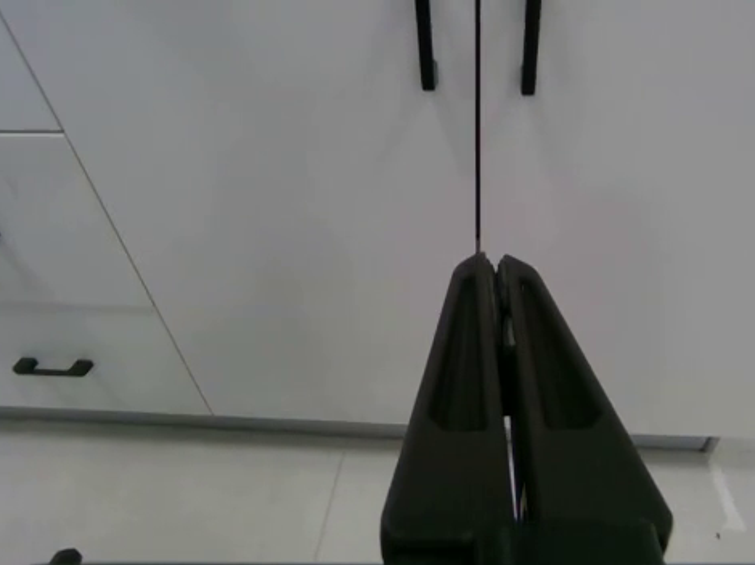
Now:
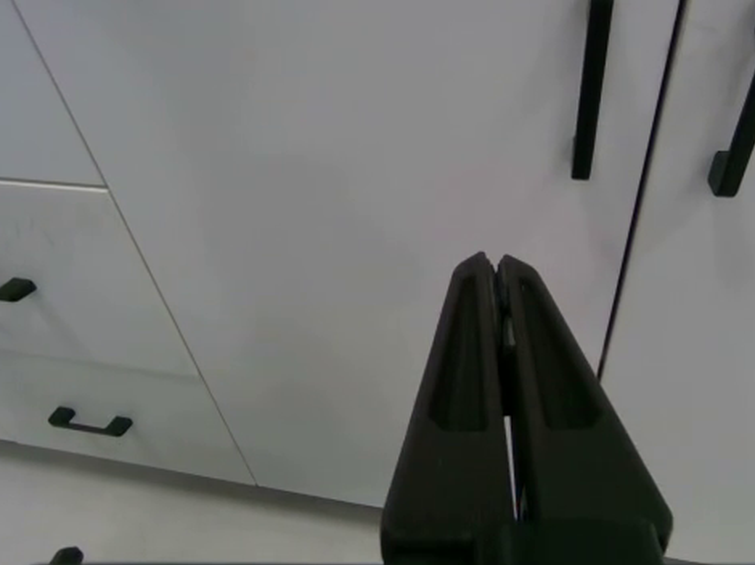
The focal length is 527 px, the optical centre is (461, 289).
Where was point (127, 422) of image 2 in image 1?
[88, 364]
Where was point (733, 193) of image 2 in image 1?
[532, 92]
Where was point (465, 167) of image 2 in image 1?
[347, 91]
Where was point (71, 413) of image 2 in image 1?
[34, 362]
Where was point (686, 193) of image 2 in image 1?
[506, 98]
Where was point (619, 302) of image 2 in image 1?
[478, 193]
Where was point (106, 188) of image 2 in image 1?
[62, 133]
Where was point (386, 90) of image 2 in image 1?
[282, 33]
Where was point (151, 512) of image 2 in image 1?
[115, 457]
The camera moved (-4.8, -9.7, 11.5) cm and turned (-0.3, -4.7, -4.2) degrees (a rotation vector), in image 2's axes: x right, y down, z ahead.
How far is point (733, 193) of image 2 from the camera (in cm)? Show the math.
Match in image 1: (532, 92)
Lens distortion: small
Corrected for the turn = (532, 92) rotated by (0.3, 4.7, 4.2) degrees = (591, 93)
Disparity in x = 591 - 733 = -142 px
Pixels from centre = 591 - 461 = 130 px
Depth = (focal length * move right - pixels from centre * move ahead) / disparity = (527 * (-4.8) - 130 * 11.5) / (-142) = (-2529.6 - 1495) / (-142) = -4024.6 / (-142) = 28.3 cm
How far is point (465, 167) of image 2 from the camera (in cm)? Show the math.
Match in image 1: (347, 91)
Lens distortion: small
Corrected for the turn = (347, 91) rotated by (0.3, 4.7, 4.2) degrees = (406, 84)
Disparity in y = 84 - 167 = -83 px
Pixels from centre = 84 - 289 = -205 px
Depth = (focal length * move down - pixels from centre * move ahead) / disparity = (527 * (-9.7) - (-205) * 11.5) / (-83) = (-5111.9 - (-2357.5)) / (-83) = -2754.4 / (-83) = 33.2 cm
